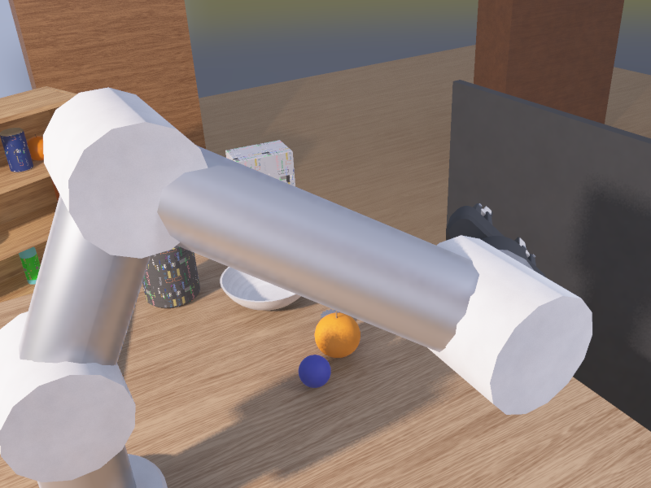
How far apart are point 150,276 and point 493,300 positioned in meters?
0.64

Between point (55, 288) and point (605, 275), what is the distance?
0.96m

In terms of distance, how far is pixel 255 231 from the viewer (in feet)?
1.67

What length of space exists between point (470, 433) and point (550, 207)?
1.990ft

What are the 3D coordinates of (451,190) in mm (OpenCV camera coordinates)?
(288, -122, 1498)

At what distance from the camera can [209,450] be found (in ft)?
2.53

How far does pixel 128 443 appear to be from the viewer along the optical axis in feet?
2.59

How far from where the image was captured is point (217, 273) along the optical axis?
113.0cm

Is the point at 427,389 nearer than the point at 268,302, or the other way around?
the point at 427,389

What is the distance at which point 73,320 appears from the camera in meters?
0.54

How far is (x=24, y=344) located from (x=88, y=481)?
0.15 metres

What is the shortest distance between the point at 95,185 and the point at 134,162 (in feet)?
0.11

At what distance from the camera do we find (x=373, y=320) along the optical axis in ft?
1.76

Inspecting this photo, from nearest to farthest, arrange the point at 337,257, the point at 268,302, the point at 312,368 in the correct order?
the point at 337,257, the point at 312,368, the point at 268,302

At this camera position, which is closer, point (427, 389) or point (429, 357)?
point (427, 389)

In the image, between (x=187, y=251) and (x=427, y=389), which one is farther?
(x=187, y=251)

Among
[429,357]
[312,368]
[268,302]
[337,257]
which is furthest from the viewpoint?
[268,302]

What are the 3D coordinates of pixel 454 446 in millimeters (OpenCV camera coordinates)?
(150, 236, 758)

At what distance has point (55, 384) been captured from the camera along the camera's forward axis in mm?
526

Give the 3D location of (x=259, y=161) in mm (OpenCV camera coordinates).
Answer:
(-115, -143, 1135)

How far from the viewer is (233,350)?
938 millimetres

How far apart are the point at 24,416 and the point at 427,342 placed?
0.33 m

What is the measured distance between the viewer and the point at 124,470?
64.0 cm
